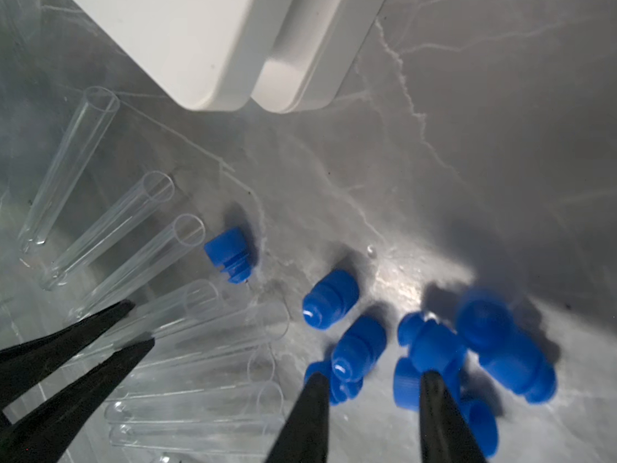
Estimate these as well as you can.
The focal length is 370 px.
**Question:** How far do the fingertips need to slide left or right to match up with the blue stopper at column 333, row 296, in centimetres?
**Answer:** left by 1.1 cm

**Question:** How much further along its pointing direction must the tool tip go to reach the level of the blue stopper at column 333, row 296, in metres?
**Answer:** roughly 0.038 m

